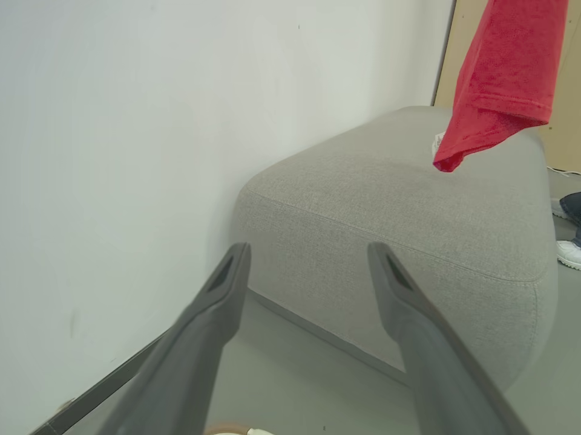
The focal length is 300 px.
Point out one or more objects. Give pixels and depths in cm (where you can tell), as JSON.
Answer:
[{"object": "garment", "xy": [504, 78]}, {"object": "seat", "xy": [400, 200], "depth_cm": 45.6}]

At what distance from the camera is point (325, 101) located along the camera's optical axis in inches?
31.49

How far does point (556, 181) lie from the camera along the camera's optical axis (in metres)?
1.310

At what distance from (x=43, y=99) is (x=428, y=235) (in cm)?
51.2

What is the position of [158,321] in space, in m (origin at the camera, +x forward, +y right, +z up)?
(0.610, -0.262, -0.208)

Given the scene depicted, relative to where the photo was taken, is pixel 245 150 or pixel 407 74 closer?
pixel 245 150

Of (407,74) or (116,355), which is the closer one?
(116,355)

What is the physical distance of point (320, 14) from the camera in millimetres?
651

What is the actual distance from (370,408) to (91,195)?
1.903ft

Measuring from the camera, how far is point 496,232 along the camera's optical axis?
38.6cm

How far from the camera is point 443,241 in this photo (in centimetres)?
39.0

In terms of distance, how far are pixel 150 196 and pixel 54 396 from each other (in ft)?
1.167

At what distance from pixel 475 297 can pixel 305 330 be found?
400mm

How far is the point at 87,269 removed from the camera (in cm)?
46.5

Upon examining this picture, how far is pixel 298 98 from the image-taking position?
0.699 m

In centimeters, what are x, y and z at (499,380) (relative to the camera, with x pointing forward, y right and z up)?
(37.4, 28.3, -22.3)

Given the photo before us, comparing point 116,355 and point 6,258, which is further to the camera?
point 116,355

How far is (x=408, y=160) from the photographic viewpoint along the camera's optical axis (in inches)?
22.46
